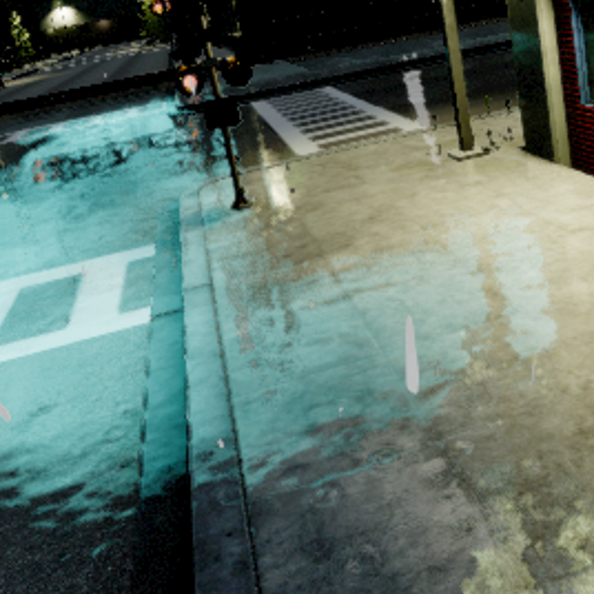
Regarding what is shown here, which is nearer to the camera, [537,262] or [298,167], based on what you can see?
[537,262]

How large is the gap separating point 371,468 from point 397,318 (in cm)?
199

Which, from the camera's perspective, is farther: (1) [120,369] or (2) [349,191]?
(2) [349,191]

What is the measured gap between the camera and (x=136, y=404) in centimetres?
674

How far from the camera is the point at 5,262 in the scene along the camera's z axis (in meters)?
11.6

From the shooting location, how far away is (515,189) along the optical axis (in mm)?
9026

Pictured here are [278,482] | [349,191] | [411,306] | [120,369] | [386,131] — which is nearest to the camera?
[278,482]

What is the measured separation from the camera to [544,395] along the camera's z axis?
503 cm

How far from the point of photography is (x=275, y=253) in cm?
868

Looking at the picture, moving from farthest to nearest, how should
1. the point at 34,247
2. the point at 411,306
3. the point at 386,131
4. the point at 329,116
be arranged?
the point at 329,116 → the point at 386,131 → the point at 34,247 → the point at 411,306

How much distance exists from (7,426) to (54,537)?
1.83 meters

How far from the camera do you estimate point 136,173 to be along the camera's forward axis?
52.4 ft

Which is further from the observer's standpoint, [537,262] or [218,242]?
[218,242]

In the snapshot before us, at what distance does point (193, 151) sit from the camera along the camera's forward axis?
17118 mm

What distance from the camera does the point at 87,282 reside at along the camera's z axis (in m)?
9.96

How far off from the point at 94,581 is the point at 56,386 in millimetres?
2824

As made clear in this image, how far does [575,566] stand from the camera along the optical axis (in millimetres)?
3778

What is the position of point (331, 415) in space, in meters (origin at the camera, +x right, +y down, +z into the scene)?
(0.27, 0.79, 5.41)

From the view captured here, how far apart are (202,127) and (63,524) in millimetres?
16215

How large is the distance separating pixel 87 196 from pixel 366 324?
991 cm

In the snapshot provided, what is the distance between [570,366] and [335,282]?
2853 millimetres

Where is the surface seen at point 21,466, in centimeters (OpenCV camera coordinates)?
(-213, 123, 627)

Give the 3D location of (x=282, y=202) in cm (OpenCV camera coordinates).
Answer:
(-20, -145, 1062)
